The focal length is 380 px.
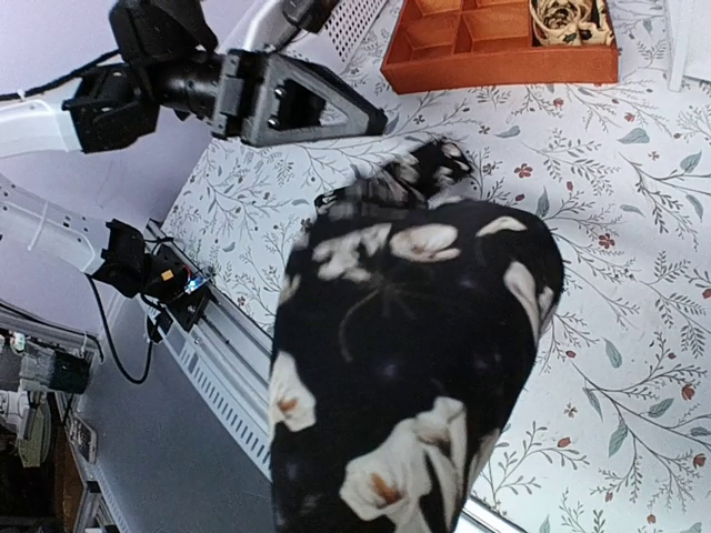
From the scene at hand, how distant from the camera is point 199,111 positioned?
0.27m

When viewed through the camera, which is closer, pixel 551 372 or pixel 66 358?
pixel 551 372

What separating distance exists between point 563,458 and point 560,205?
8.41 inches

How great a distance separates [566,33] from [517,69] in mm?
71

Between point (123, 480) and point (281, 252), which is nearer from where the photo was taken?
point (281, 252)

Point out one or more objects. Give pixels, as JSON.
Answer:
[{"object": "tie", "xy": [411, 355]}]

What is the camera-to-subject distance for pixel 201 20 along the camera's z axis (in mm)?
234

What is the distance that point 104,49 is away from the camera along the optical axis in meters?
0.49

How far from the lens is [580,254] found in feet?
0.93

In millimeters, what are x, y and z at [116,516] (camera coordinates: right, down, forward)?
(-436, 456, 482)

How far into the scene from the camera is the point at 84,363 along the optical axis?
653 mm

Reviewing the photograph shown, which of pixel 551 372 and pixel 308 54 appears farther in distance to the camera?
pixel 308 54

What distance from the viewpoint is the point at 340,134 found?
0.796ft

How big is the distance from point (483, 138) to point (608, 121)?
13.3 centimetres

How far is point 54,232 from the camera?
358 millimetres

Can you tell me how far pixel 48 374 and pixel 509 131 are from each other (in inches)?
35.44

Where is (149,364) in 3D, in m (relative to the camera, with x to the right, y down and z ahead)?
(-0.336, 0.162, 0.535)

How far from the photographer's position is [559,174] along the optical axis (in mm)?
312
